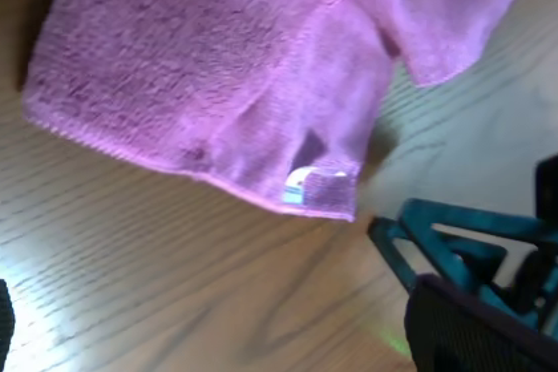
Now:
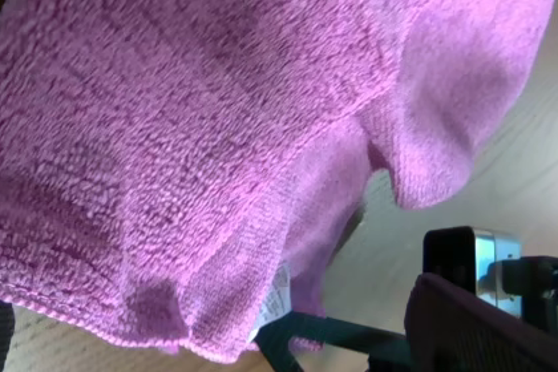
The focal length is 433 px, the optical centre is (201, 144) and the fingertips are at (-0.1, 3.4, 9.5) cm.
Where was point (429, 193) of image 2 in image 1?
[439, 68]
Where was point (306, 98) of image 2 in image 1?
out of view
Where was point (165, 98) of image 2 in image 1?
out of view
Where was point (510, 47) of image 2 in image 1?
out of view
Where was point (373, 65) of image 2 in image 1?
out of view
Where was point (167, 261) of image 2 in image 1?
[207, 120]
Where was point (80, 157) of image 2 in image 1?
[152, 46]
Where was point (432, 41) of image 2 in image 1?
out of view
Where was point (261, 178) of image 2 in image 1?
[282, 55]
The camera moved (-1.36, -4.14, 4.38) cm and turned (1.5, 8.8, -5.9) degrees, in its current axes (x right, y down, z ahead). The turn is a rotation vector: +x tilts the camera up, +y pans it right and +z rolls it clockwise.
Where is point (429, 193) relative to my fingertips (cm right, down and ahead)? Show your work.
Match in image 1: (439, 68)
Lens distortion: small
Corrected for the turn = (439, 68) rotated by (-1.5, -8.8, 5.9) degrees = (363, 104)
Disparity in y = 104 - 193 = -89 px
Pixels from centre = 104 - 144 = -40 px
Depth = (focal length · move down - pixels from centre · move ahead) / disparity = (433 · (-4.14) - (-40) · 4.38) / (-89) = (-1792.62 - (-175.2)) / (-89) = -1617.42 / (-89) = 18.2 cm
Right of the camera = (x - centre x) · depth / focal length = (429 - 201) · 18.2 / 433 = 9.6 cm
Down from the camera = (y - centre y) · depth / focal length = (193 - 144) · 18.2 / 433 = 2.1 cm
Offset = (right, down, depth) - fingertips = (9.6, 2.1, 18.2) - (-0.1, 3.4, 9.5) = (9.7, -1.3, 8.7) cm
Between the fingers? no
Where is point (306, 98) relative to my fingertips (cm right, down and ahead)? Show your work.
Match in image 1: out of view, so can't triangulate
Depth ≈ 13.5 cm
Right of the camera = (x - centre x) · depth / focal length = (306 - 201) · 13.5 / 433 = 3.3 cm
Down from the camera = (y - centre y) · depth / focal length = (98 - 144) · 13.5 / 433 = -1.4 cm
Offset = (right, down, depth) - fingertips = (3.3, -1.4, 13.5) - (-0.1, 3.4, 9.5) = (3.4, -4.8, 4.0) cm
Between the fingers? no
